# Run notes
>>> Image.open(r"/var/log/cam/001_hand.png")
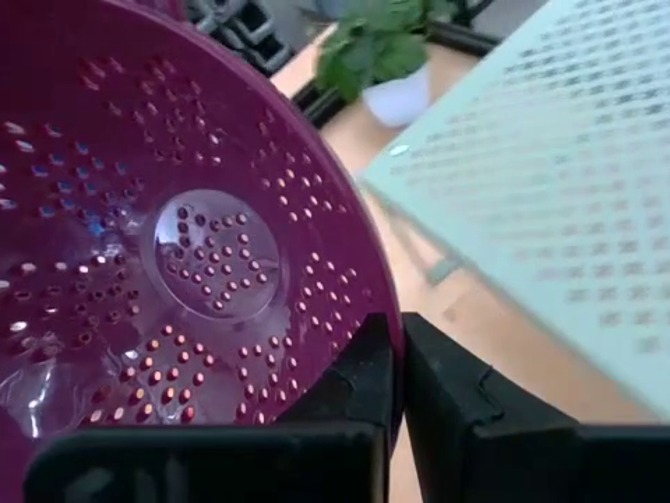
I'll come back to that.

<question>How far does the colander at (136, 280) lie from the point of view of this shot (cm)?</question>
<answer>The colander at (136, 280) has a depth from the camera of 16.4cm.</answer>
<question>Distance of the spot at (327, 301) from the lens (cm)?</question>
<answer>The camera's distance to the spot at (327, 301) comes out to 13.7cm.</answer>
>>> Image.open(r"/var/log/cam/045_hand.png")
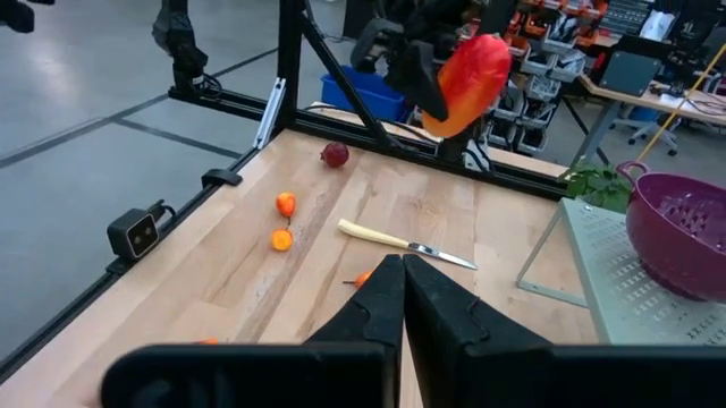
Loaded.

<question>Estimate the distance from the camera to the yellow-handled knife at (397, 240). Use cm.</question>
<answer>In camera coordinates, the yellow-handled knife at (397, 240) has a depth of 55.0cm.</answer>
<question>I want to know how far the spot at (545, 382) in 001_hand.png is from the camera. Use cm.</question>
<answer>The range from the camera to the spot at (545, 382) in 001_hand.png is 31.9cm.</answer>
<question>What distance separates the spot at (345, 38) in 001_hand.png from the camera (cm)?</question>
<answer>The estimated depth of the spot at (345, 38) in 001_hand.png from the camera is 44.1cm.</answer>
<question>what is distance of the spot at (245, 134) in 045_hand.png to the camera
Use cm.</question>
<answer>The spot at (245, 134) in 045_hand.png appears at a camera distance of 243.7cm.</answer>
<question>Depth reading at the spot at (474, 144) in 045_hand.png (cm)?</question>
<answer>From the lens, the spot at (474, 144) in 045_hand.png is about 78.5cm away.</answer>
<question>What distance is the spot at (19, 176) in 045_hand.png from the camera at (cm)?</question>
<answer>Seen from the camera, the spot at (19, 176) in 045_hand.png lies at a depth of 173.8cm.</answer>
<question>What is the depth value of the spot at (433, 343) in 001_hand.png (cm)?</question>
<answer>The spot at (433, 343) in 001_hand.png sits 8.6cm from the camera.</answer>
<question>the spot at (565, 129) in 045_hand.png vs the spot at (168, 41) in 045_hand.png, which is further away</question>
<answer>Seen from the camera, of the spot at (565, 129) in 045_hand.png and the spot at (168, 41) in 045_hand.png the further one is the spot at (565, 129) in 045_hand.png.</answer>
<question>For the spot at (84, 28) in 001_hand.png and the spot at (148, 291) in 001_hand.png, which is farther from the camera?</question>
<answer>Of the pair the spot at (84, 28) in 001_hand.png and the spot at (148, 291) in 001_hand.png, the one farther out is the spot at (148, 291) in 001_hand.png.</answer>
